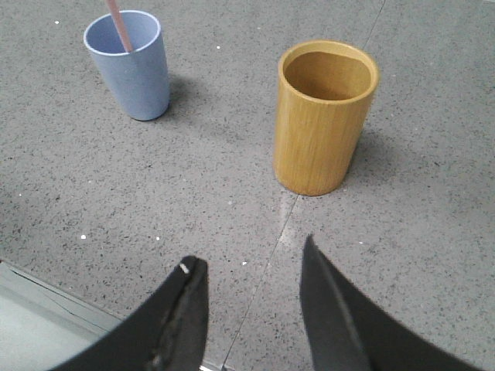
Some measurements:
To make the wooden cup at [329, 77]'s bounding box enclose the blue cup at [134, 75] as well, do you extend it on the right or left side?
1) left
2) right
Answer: 1
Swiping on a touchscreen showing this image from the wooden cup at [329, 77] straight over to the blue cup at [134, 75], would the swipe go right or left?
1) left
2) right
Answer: 1
